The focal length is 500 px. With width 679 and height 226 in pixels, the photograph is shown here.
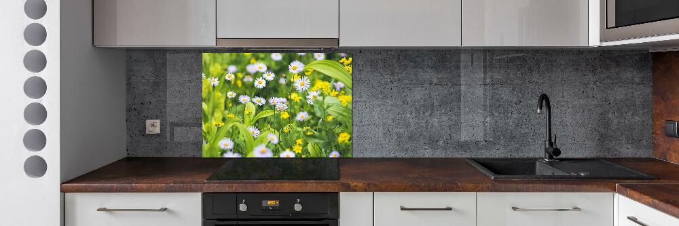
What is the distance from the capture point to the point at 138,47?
2225 mm

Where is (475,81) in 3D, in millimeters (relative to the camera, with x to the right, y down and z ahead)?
(690, -158, 2533)

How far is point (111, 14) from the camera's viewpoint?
215cm

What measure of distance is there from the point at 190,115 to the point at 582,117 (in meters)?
1.99

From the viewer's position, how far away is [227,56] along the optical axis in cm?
252

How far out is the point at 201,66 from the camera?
8.31 feet

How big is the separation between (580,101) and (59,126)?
237 centimetres

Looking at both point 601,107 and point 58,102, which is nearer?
point 58,102

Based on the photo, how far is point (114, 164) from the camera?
233 cm

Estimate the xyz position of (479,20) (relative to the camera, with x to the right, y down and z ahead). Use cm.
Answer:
(60, -40, 215)

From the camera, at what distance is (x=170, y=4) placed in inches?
84.8

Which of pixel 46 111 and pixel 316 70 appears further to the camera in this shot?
pixel 316 70

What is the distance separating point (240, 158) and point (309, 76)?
1.79ft

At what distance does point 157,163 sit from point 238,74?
58cm

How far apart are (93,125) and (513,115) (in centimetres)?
199

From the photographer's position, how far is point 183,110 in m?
2.55

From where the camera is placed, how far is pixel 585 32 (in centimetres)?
216

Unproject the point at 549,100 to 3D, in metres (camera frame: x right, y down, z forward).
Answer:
(1.04, -0.06, 2.47)

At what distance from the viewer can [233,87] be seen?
2.53 m

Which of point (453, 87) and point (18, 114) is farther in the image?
point (453, 87)

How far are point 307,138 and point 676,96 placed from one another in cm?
175
